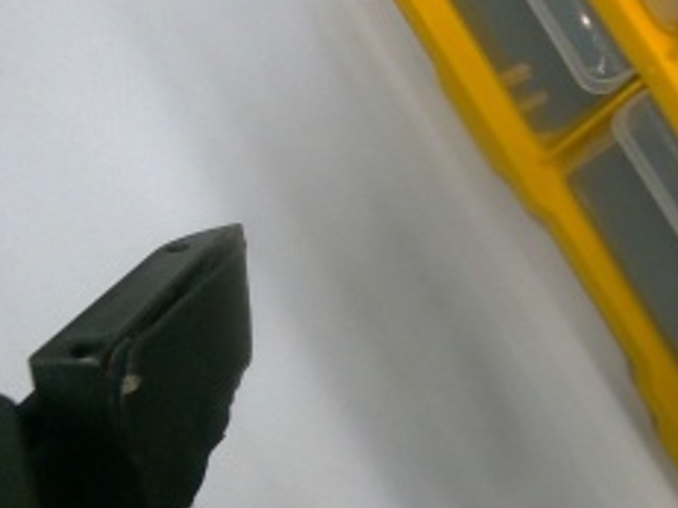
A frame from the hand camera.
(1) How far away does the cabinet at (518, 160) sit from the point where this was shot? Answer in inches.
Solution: Around 10.6 in.
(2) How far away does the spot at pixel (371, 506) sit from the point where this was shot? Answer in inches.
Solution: Around 10.3 in.
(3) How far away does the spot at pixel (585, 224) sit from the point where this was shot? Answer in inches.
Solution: Around 10.4 in.
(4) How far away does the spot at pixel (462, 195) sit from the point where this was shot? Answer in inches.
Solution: Around 11.3 in.
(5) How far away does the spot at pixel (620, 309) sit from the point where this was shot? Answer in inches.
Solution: Around 10.3 in.
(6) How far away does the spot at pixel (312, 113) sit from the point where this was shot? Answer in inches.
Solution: Around 11.3 in.
